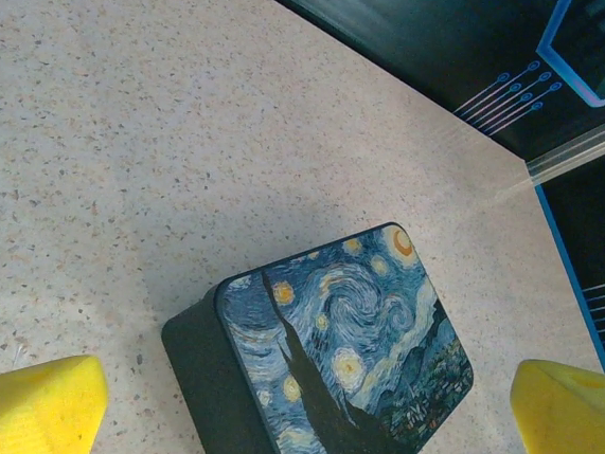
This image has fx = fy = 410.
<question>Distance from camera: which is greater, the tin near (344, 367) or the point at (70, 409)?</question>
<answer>Probably the tin near (344, 367).</answer>
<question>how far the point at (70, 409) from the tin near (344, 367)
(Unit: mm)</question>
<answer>~161 mm</answer>
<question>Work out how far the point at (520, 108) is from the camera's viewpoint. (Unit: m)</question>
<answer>Approximately 0.698 m.</answer>
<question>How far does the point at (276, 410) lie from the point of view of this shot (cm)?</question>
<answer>18.5 cm.</answer>
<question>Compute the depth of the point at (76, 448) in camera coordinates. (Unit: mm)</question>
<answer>It's 83 mm away.</answer>
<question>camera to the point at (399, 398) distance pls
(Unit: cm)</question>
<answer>It's 23.6 cm away.</answer>
